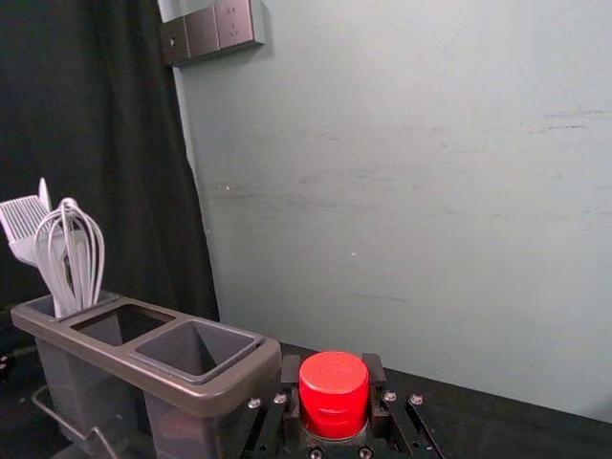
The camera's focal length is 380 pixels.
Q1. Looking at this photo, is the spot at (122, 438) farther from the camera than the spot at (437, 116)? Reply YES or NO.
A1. NO

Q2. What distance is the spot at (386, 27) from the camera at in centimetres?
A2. 64

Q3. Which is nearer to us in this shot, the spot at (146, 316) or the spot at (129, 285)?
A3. spot at (146, 316)

